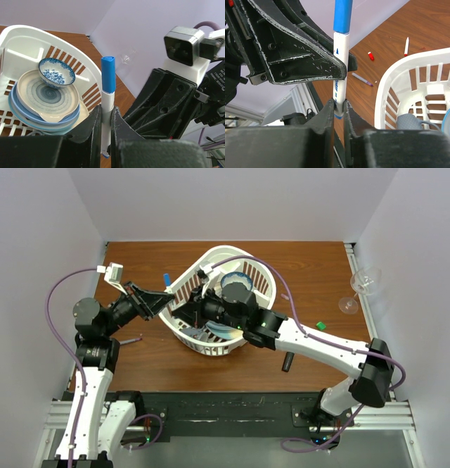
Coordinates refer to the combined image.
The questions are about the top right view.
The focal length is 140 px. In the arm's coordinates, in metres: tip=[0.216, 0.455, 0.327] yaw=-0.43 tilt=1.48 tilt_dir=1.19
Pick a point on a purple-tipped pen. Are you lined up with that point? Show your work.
Purple-tipped pen: pixel (361, 79)
Going straight down, the gripper lands at: (339, 102)
Error right in the image ≈ -0.059 m (measured parallel to the ground, though from here the point appears right of the landing spot)
Error up in the image ≈ 0.240 m
Image right, in the arm's axes = (cos(yaw), sin(yaw)) = (cos(-0.43), sin(-0.43)) = (0.909, -0.417)
Image up, in the arm's axes = (-sin(yaw), cos(yaw)) = (0.417, 0.909)
Move = error right · image right + error up · image up = -0.059 · (0.909, -0.417) + 0.240 · (0.417, 0.909) = (0.046, 0.243) m
Target = tip + move = (0.216, 0.455) + (0.046, 0.243) = (0.262, 0.698) m
Distance to move = √(0.046² + 0.243²) = 0.247 m
Lined up (within 0.02 m)? 0.247 ≥ 0.02, so no
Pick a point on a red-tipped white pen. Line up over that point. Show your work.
Red-tipped white pen: pixel (406, 46)
Going straight down, the gripper lands at: (339, 102)
Error right in the image ≈ 0.120 m
Error up in the image ≈ 0.326 m
Image right, in the arm's axes = (cos(yaw), sin(yaw)) = (cos(-0.43), sin(-0.43)) = (0.909, -0.417)
Image up, in the arm's axes = (-sin(yaw), cos(yaw)) = (0.417, 0.909)
Move = error right · image right + error up · image up = 0.120 · (0.909, -0.417) + 0.326 · (0.417, 0.909) = (0.245, 0.246) m
Target = tip + move = (0.216, 0.455) + (0.245, 0.246) = (0.461, 0.701) m
Distance to move = √(0.245² + 0.246²) = 0.347 m
Lined up before moving (within 0.02 m)? 0.347 ≥ 0.02, so no
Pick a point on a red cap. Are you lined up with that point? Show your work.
Red cap: pixel (370, 56)
Going straight down, the gripper lands at: (339, 102)
Error right in the image ≈ -0.011 m (measured parallel to the ground, though from here the point appears right of the landing spot)
Error up in the image ≈ 0.331 m
Image right, in the arm's axes = (cos(yaw), sin(yaw)) = (cos(-0.43), sin(-0.43)) = (0.909, -0.417)
Image up, in the arm's axes = (-sin(yaw), cos(yaw)) = (0.417, 0.909)
Move = error right · image right + error up · image up = -0.011 · (0.909, -0.417) + 0.331 · (0.417, 0.909) = (0.128, 0.305) m
Target = tip + move = (0.216, 0.455) + (0.128, 0.305) = (0.344, 0.760) m
Distance to move = √(0.128² + 0.305²) = 0.331 m
Lined up (within 0.02 m)? 0.331 ≥ 0.02, so no
